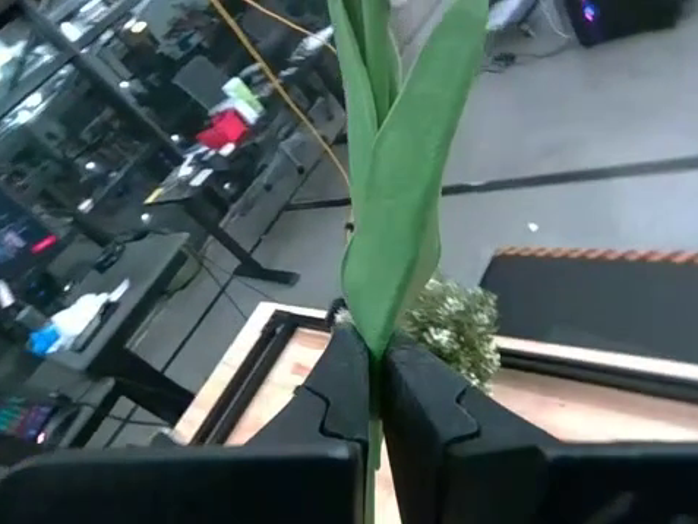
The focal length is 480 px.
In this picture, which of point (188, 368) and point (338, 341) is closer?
point (338, 341)

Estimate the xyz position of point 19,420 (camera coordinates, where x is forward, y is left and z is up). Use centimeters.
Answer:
(123.7, 89.0, -42.9)

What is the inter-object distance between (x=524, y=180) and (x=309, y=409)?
234.8 centimetres

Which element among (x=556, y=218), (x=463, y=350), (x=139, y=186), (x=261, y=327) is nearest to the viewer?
(x=463, y=350)

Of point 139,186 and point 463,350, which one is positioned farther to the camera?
point 139,186

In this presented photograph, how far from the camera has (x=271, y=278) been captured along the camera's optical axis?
302.0cm

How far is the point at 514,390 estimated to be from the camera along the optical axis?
58.8 cm

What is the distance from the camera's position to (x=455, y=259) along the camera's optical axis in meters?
2.157

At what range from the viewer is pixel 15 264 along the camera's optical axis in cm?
127.0

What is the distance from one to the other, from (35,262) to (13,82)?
8.884 feet

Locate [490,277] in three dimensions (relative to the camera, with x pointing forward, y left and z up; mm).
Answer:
(1857, -549, -59)

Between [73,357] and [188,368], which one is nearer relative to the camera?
[73,357]

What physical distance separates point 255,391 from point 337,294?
1608mm

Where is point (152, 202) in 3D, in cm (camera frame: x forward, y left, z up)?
(270.6, 113.9, 34.4)

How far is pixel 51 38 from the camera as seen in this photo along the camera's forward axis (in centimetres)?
328.6

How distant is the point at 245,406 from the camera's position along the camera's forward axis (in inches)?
34.49

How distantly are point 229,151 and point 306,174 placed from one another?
1388mm

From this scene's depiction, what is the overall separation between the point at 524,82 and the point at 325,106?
1.876 m

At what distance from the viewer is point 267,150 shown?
13.779 ft

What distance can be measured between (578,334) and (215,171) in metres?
1.821

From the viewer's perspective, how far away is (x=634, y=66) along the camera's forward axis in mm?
2314

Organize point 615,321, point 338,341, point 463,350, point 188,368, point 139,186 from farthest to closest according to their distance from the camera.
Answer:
point 139,186, point 188,368, point 615,321, point 463,350, point 338,341

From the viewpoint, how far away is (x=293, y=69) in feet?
9.430
